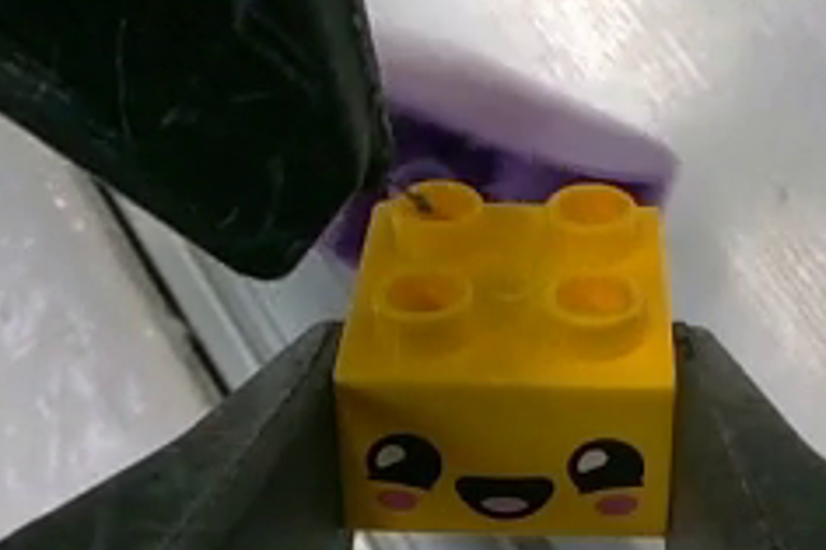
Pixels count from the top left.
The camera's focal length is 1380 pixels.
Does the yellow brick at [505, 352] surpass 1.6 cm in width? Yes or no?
yes
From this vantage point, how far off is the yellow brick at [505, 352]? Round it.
13 cm
